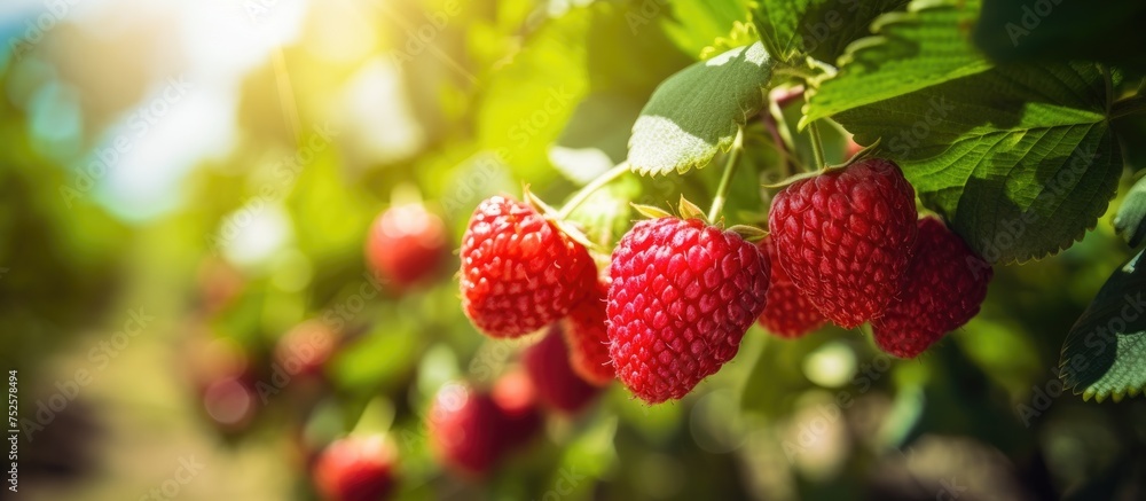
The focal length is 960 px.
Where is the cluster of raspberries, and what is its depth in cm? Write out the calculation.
Position in the image: (725, 282)
Opposite edges: (464, 300), (987, 264)
Apparent size = sqrt((987 - 464)**2 + (300 - 264)**2) = 524 px
True size ~ 7.0 cm
Depth = focal length * true size / apparent size = 960 * 7.0 / 524 = 12.8 cm
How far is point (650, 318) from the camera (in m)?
0.13
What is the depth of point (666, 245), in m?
0.13
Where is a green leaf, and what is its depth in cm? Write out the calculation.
Position in the image: (1005, 154)
Opposite edges: (836, 117), (1117, 177)
Apparent size = sqrt((1117 - 836)**2 + (177 - 117)**2) = 287 px
True size ~ 3.6 cm
Depth = focal length * true size / apparent size = 960 * 3.6 / 287 = 12.0 cm
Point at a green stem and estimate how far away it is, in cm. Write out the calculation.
Position in the image: (727, 175)
Opposite edges: (712, 220), (743, 127)
Apparent size = sqrt((743 - 712)**2 + (220 - 127)**2) = 98 px
True size ~ 1.4 cm
Depth = focal length * true size / apparent size = 960 * 1.4 / 98 = 13.7 cm
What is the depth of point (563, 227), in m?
0.14
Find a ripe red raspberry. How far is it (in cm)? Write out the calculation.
Position in the image: (680, 303)
Opposite edges: (636, 394), (716, 229)
Apparent size = sqrt((716 - 636)**2 + (394 - 229)**2) = 183 px
True size ~ 2.4 cm
Depth = focal length * true size / apparent size = 960 * 2.4 / 183 = 12.6 cm
